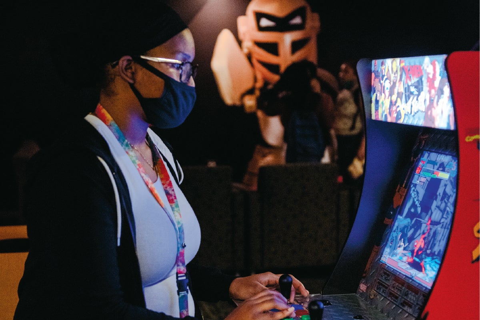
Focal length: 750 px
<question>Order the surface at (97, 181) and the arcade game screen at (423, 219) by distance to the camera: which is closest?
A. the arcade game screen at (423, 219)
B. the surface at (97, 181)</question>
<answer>B.</answer>
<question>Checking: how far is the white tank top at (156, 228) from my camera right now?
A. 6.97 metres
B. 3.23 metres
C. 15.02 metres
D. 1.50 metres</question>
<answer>D.</answer>
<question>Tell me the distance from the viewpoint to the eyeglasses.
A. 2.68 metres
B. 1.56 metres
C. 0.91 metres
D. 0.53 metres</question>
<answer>B.</answer>
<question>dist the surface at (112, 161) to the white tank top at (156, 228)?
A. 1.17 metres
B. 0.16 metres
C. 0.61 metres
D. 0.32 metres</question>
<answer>B.</answer>
